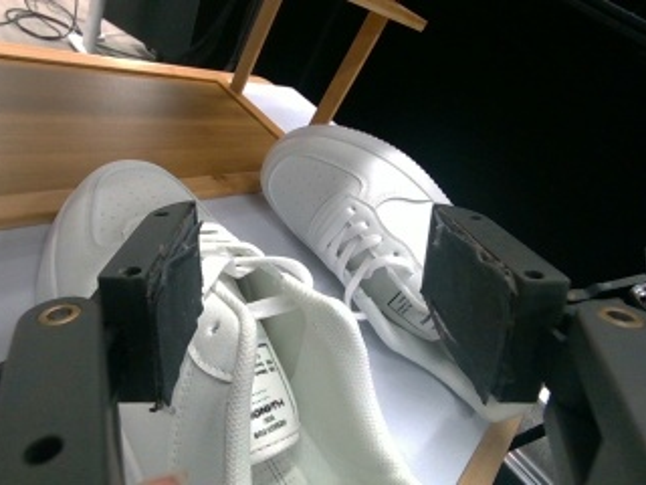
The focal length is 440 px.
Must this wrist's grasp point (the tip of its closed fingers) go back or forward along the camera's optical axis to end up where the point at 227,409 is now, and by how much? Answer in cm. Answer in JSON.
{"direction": "forward", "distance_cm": 2.3}

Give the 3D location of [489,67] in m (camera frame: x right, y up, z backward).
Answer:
(0.431, 0.456, -1.179)

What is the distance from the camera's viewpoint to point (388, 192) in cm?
33.2

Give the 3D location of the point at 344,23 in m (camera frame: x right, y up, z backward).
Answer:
(0.069, 0.744, -1.495)

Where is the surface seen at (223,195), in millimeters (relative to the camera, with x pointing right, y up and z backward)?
(-88, 42, -380)

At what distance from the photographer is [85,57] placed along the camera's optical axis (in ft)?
1.43

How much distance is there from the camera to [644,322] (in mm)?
73

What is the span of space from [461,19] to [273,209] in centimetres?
105.9

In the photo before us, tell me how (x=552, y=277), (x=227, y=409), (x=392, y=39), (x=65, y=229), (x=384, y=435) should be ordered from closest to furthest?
(x=552, y=277) < (x=227, y=409) < (x=384, y=435) < (x=65, y=229) < (x=392, y=39)

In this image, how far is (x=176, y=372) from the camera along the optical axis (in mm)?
88

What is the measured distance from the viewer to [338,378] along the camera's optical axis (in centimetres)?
17.8

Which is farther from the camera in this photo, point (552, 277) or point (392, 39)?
point (392, 39)

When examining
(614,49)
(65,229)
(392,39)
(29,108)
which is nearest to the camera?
(65,229)

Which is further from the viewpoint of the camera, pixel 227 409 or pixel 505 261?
pixel 227 409

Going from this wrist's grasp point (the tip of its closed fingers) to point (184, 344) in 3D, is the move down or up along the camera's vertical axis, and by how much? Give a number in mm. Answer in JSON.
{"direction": "down", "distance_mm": 27}

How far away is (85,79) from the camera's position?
1.330ft

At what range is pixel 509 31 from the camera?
1.14 m

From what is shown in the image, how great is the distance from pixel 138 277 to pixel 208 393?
0.07 m

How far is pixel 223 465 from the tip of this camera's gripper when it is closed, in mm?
80

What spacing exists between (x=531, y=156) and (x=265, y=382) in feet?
3.81

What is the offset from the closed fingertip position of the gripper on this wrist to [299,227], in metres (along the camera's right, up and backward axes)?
(-0.016, 0.008, -0.256)

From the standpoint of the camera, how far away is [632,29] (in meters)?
1.02

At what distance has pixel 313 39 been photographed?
61.62 inches

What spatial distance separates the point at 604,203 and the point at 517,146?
242mm

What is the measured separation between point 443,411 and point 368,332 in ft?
0.25

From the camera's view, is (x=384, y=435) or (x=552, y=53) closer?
(x=384, y=435)
